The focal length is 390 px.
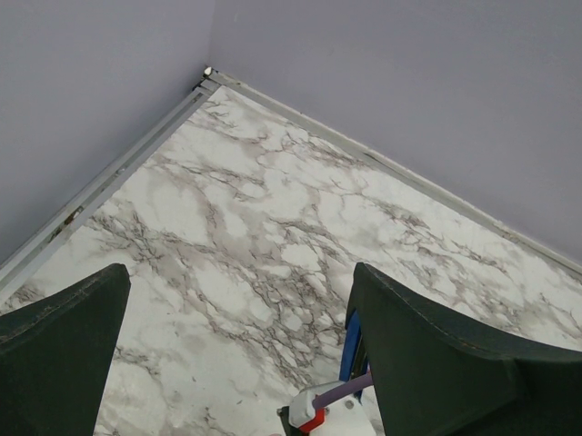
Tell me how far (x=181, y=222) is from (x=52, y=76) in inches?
8.92

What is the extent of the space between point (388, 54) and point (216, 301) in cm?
44.9

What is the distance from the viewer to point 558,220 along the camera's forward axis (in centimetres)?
70.7

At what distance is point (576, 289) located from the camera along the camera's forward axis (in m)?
0.702

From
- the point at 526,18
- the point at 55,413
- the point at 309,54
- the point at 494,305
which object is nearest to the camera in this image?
the point at 55,413

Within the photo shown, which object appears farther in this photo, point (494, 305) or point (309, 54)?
point (309, 54)

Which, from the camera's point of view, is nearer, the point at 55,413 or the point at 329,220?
the point at 55,413

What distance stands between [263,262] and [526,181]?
0.468 meters

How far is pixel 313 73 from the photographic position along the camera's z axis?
684 mm

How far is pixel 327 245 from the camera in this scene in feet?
1.905

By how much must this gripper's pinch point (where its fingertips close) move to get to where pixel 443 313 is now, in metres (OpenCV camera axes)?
(0.056, 0.003, -0.050)

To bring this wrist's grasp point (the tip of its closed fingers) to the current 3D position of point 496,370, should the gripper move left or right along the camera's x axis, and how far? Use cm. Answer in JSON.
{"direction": "right", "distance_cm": 5.2}

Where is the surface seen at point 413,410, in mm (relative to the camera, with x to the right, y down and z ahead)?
(29, 46, 96)

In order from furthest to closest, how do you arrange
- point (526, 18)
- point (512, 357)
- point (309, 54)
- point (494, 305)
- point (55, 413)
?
point (309, 54) → point (494, 305) → point (526, 18) → point (55, 413) → point (512, 357)

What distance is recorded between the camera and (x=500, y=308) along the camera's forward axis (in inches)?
24.44

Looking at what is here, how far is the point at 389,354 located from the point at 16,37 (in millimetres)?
396

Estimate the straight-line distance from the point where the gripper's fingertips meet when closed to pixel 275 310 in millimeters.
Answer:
361

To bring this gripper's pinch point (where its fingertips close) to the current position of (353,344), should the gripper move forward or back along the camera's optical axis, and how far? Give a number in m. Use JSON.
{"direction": "forward", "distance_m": 0.270}

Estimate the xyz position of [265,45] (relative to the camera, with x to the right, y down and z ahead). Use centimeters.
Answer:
(-4.6, -29.8, 68.0)

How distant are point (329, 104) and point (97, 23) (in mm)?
409

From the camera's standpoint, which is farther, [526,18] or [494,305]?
[494,305]

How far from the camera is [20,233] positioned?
1.476ft

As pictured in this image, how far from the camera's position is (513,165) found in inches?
26.37

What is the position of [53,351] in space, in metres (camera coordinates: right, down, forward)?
(-0.056, 0.032, 0.088)

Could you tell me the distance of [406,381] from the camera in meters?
0.101

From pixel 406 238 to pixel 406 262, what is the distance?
0.046 m

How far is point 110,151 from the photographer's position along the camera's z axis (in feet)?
1.849
